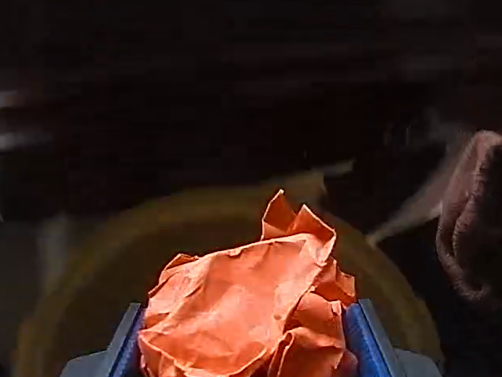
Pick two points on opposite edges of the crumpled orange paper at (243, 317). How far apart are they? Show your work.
Real span ≈ 4.2 cm
Edges: (144, 306), (343, 329)
Span in pixels = √((343 - 144)² + (329 - 306)²) = 200 px
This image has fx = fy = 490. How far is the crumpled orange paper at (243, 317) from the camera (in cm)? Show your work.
Depth = focal length × real span / span in pixels = 490 × 4.2 / 200 = 10.3 cm
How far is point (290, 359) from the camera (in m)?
0.090
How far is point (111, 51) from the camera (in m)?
0.240
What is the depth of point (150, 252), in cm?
34.1
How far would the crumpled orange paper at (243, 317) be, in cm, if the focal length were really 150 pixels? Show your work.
Depth = focal length × real span / span in pixels = 150 × 4.2 / 200 = 3.1 cm
